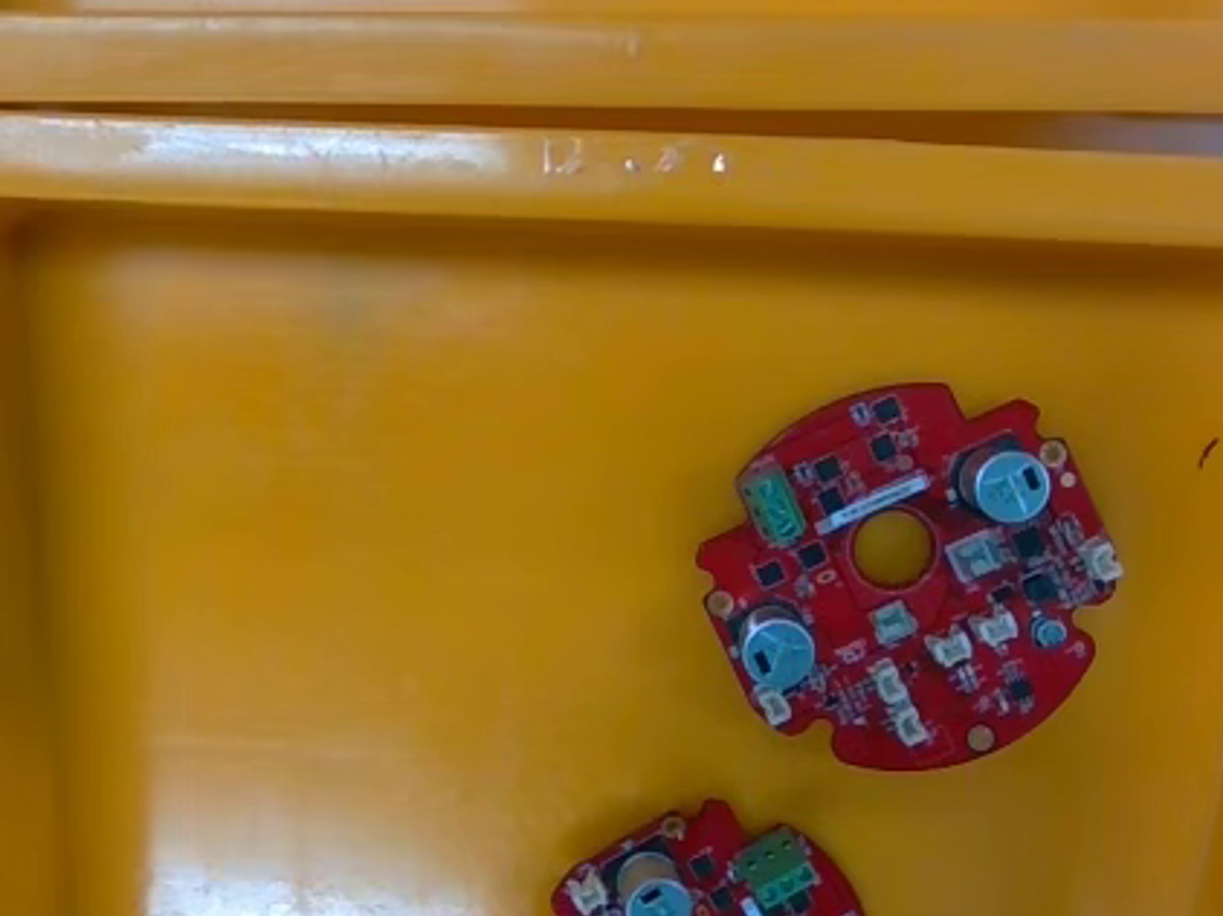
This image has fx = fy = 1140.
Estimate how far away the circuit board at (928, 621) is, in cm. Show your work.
Real size ≈ 9.0 cm
Edges: (832, 404), (986, 751)
Size in pixels = √((986 - 832)² + (751 - 404)²) = 380 px
Distance from the camera = focal length × real size / size in pixels = 1140 × 9.0 / 380 = 27.0 cm
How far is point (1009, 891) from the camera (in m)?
0.29
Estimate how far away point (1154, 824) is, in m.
0.29
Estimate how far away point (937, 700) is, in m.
0.27
